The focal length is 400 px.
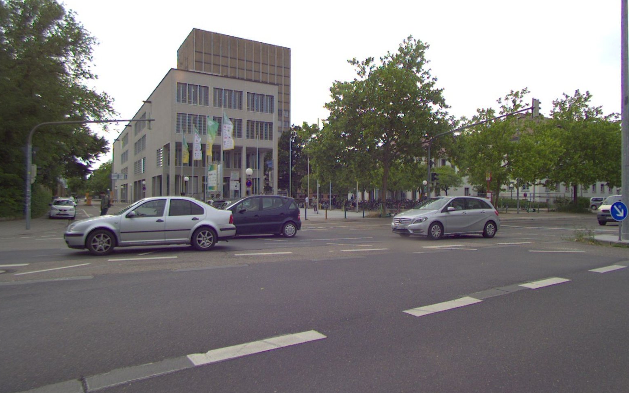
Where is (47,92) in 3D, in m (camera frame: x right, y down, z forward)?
(-17.01, -6.33, 24.51)

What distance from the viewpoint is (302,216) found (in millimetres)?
15340

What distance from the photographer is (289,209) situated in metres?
15.2

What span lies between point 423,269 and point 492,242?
561 centimetres

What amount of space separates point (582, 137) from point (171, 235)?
4339 centimetres

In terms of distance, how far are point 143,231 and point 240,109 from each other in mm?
53814

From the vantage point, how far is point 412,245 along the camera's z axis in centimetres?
1168

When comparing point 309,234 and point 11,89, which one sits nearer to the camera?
point 309,234

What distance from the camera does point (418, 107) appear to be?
2737 cm

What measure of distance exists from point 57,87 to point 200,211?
1919cm

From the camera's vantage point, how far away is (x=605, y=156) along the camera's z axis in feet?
143

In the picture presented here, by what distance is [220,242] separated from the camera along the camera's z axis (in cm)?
1201

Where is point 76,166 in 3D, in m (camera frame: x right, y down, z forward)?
(-46.71, -5.69, 76.07)

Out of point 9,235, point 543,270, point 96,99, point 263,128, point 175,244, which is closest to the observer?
point 543,270

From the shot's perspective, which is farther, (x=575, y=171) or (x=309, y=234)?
(x=575, y=171)

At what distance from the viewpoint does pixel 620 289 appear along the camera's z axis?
673 cm

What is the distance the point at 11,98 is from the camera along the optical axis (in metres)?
22.1

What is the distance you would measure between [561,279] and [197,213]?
822 centimetres

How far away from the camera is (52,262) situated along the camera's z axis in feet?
26.1

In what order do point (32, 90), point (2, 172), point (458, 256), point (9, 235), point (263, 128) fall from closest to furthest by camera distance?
point (458, 256)
point (9, 235)
point (32, 90)
point (2, 172)
point (263, 128)

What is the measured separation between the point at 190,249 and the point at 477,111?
35.0 meters

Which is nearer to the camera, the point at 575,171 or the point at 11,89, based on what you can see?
the point at 11,89

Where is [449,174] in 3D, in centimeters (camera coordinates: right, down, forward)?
(2019, -317, 6125)
